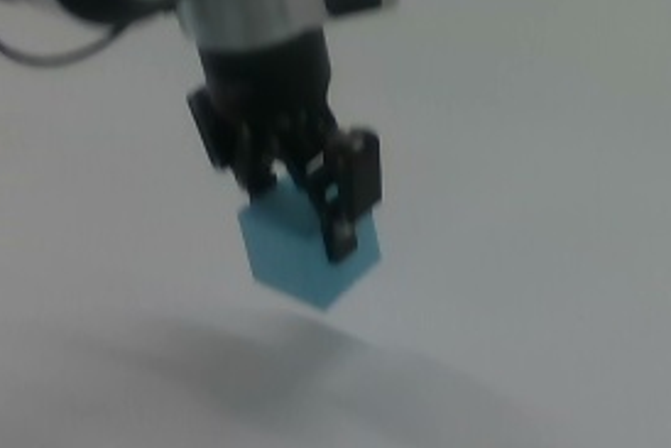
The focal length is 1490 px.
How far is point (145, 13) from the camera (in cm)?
74.1
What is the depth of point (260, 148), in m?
0.917
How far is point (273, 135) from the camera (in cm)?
89.1
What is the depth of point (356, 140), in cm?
87.5
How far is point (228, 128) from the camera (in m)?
0.953
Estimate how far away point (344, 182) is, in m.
0.878
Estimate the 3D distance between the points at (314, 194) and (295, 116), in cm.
5.5
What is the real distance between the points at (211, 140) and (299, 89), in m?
0.113
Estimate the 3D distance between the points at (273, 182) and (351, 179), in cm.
11.1
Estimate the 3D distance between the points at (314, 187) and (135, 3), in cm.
21.6
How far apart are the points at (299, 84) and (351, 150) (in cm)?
4.9
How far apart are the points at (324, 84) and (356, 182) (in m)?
0.061
